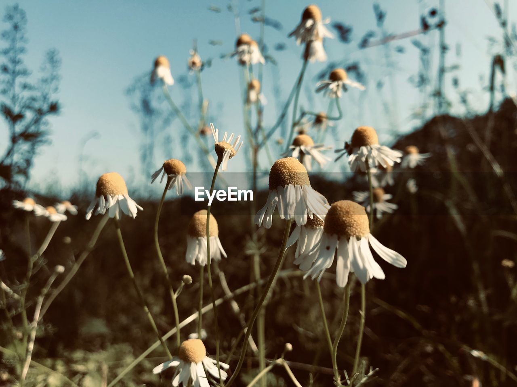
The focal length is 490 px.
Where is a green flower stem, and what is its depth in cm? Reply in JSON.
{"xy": [210, 270], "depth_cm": 9.9}
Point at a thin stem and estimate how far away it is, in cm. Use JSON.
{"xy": [164, 266], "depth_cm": 10.2}
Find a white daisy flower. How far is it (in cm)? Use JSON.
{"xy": [349, 245], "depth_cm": 9.7}
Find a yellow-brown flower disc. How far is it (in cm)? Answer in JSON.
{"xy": [347, 219], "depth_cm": 9.7}
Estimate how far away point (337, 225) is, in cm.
9.8
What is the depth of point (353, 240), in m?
0.097
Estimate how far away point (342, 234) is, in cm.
9.8
